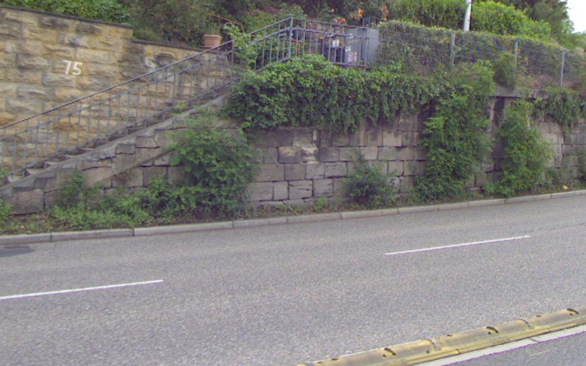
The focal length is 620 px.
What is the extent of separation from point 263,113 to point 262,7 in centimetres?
631

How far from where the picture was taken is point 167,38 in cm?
1291

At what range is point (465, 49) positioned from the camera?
14678mm

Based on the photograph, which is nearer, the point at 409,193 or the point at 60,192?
the point at 60,192

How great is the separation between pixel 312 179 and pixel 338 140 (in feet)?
3.08

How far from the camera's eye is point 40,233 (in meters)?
8.98

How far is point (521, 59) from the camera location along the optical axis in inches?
654

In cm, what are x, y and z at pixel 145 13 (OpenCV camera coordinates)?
(-354, -390, 1466)

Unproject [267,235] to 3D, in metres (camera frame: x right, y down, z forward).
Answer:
(-0.38, 0.75, 9.41)

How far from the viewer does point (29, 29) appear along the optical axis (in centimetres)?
1117

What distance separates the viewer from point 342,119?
11957mm

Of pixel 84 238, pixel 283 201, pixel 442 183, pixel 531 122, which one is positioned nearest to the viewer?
pixel 84 238

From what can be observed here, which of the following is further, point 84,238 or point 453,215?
point 453,215

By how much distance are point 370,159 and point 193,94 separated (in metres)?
3.82

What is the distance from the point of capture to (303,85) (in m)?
11.2

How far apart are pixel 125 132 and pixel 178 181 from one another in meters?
1.17

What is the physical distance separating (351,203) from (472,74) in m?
4.93

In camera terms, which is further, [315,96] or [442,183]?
[442,183]

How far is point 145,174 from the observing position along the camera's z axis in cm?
1012

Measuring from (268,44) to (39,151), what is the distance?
5823 millimetres

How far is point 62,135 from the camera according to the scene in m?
11.4

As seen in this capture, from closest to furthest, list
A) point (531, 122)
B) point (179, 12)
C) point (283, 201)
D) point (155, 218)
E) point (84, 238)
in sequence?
point (84, 238), point (155, 218), point (283, 201), point (179, 12), point (531, 122)

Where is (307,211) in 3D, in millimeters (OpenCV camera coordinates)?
(271, 485, 11393)
